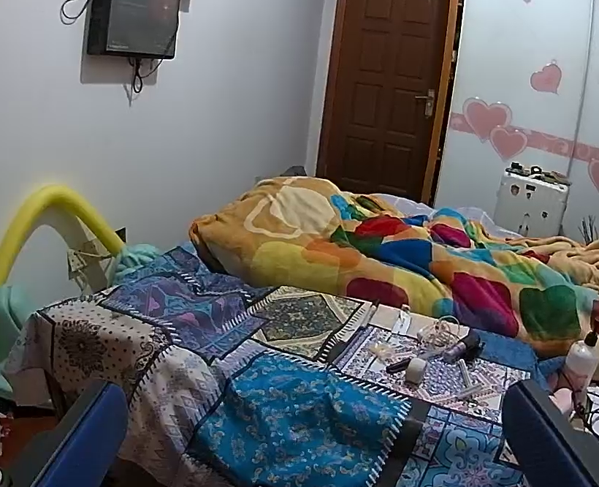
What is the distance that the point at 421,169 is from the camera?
3180 mm

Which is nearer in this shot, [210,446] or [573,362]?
[210,446]

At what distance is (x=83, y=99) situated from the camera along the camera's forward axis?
1.345m

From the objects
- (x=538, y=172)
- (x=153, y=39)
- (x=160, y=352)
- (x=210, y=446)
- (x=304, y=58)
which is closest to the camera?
(x=210, y=446)

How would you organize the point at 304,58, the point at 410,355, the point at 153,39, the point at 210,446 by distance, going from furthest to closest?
1. the point at 304,58
2. the point at 153,39
3. the point at 410,355
4. the point at 210,446

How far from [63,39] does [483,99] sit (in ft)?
7.079

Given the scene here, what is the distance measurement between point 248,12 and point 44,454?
246.4 cm

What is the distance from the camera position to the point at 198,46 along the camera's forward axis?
187.2 cm

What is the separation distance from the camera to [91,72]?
52.73 inches

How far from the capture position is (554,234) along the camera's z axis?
2.015 m

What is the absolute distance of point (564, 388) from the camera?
0.755 m

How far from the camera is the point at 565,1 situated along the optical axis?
198.5 centimetres

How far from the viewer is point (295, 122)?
3151 mm

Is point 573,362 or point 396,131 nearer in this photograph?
point 573,362

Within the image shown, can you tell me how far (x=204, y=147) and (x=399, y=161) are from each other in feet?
5.364

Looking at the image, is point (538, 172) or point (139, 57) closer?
point (139, 57)

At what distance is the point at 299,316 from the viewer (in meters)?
0.845

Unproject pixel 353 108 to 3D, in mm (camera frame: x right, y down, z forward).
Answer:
(406, -1019, 3267)

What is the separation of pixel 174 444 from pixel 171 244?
157.2cm

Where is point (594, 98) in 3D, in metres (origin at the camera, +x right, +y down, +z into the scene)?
(1.693, -0.855, 2.089)

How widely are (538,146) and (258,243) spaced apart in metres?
1.995

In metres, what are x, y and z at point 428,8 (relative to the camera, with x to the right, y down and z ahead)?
(0.918, -1.708, 2.837)

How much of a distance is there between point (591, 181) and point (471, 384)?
7.250ft
